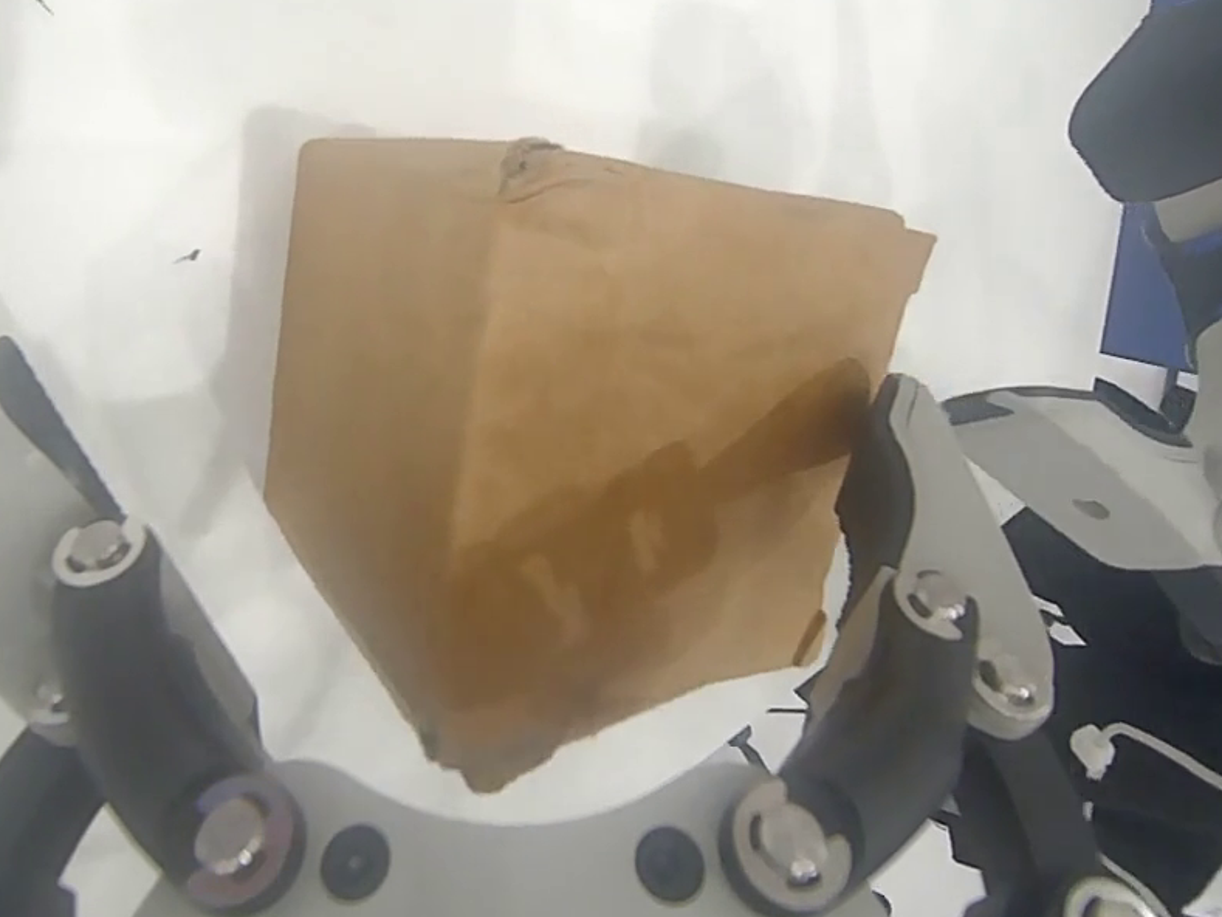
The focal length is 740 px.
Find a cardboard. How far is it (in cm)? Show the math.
Position in the image: (573, 398)
Edge pixels: (500, 786), (623, 163)
Size in the image = sqrt((623 - 500)^2 + (786 - 163)^2) = 635 px
True size: about 8.6 cm
Distance = focal length * true size / size in the image = 740 * 8.6 / 635 = 10.0 cm
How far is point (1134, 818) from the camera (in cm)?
17.3
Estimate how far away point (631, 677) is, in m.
0.112
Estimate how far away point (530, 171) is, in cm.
8.5
